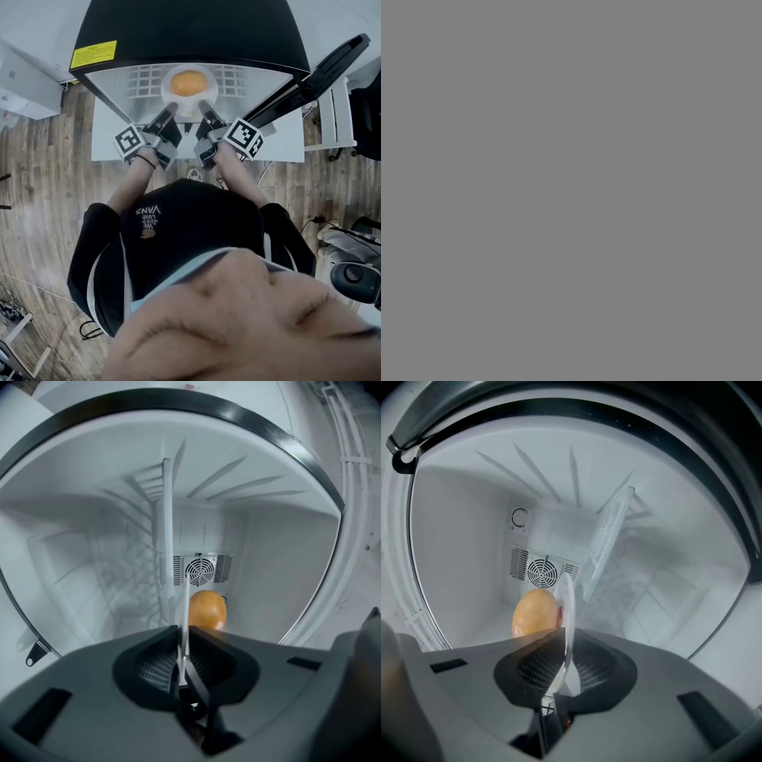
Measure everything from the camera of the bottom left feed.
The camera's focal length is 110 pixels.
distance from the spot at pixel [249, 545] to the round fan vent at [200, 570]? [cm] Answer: 15.3
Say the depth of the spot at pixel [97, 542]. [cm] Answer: 21.1
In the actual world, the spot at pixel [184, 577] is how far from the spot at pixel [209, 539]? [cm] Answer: 12.1
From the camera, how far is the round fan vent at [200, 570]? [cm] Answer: 30.7
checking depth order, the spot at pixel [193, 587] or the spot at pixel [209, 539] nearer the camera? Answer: spot at pixel [209, 539]
